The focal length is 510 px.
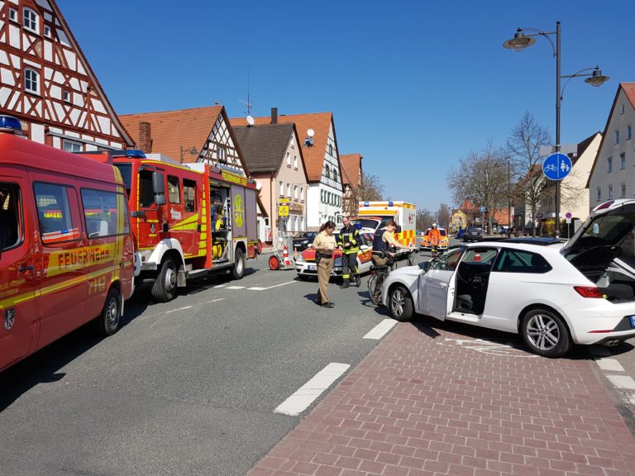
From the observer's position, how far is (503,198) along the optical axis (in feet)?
171

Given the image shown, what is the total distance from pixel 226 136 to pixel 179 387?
33020 millimetres

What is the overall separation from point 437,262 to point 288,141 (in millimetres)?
39271

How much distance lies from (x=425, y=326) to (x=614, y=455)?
15.3 ft

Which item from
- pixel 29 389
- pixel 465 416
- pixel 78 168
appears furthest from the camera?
pixel 78 168

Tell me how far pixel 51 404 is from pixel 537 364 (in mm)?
5307

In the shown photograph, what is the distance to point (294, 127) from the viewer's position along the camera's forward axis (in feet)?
155

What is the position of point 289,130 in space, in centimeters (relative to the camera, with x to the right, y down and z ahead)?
(-254, -988, 4647)

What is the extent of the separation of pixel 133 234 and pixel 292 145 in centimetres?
3913

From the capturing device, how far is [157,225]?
10.4 m

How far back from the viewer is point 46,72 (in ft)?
66.4

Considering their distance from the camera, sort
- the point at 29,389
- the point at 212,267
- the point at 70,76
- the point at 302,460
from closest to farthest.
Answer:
the point at 302,460 → the point at 29,389 → the point at 212,267 → the point at 70,76

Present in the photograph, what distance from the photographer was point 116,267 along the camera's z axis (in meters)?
7.75

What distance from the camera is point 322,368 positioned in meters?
5.89

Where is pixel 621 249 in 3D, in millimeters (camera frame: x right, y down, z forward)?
(3925, 144, 6555)

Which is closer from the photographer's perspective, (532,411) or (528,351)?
(532,411)

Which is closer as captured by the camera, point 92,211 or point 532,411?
point 532,411

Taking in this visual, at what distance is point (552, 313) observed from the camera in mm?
6262

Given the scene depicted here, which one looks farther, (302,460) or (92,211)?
(92,211)

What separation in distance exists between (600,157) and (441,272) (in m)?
53.4

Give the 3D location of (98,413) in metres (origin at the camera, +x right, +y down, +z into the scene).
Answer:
(-1.97, 1.58, 4.57)

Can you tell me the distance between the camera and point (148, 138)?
3203 cm

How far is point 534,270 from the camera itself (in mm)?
6566
